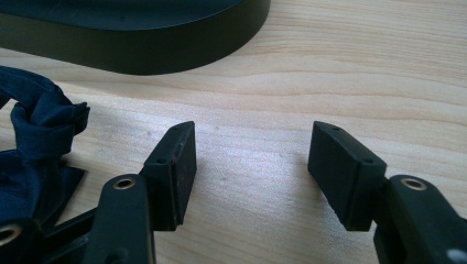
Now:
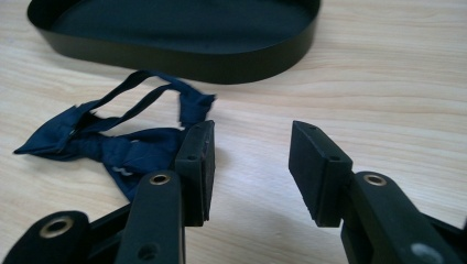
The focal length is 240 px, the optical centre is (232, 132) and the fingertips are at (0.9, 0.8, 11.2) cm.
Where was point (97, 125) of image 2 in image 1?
out of view
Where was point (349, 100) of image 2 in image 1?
[309, 100]
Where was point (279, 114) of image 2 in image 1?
[212, 121]
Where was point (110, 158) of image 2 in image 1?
out of view
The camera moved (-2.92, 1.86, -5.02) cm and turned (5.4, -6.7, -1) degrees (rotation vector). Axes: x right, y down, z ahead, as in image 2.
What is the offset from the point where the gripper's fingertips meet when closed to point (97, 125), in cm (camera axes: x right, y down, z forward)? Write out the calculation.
Match in image 1: out of view, so can't triangulate
Depth by eye ≈ 16.1 cm
Right of the camera = (x - centre x) × depth / focal length = (97 - 232) × 16.1 / 240 = -9.1 cm
Down from the camera = (y - centre y) × depth / focal length = (125 - 132) × 16.1 / 240 = -0.5 cm
From the fingertips = (right, down, depth) - fingertips = (-9.1, -0.5, 16.1) - (0.9, 0.8, 11.2) = (-10.0, -1.3, 4.9) cm
Between the fingers? no
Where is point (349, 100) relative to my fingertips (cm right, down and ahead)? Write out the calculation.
Match in image 1: (309, 100)
Lens distortion: small
Without the rotation = (309, 100) rotated by (-5.4, 6.7, 1) degrees = (341, 124)
Parallax in y = 124 - 100 = 24 px
Pixels from centre = 124 - 132 = -8 px
Depth = (focal length × move down - pixels from centre × move ahead) / parallax = (240 × 1.86 - (-8) × (-5.02)) / 24 = (446.4 - 40.16) / 24 = 406.24 / 24 = 16.9 cm
Right of the camera = (x - centre x) × depth / focal length = (349 - 232) × 16.9 / 240 = 8.2 cm
Down from the camera = (y - centre y) × depth / focal length = (100 - 132) × 16.9 / 240 = -2.3 cm
From the fingertips = (right, down, depth) - fingertips = (8.2, -2.3, 16.9) - (0.9, 0.8, 11.2) = (7.3, -3.1, 5.7) cm
Between the fingers? no
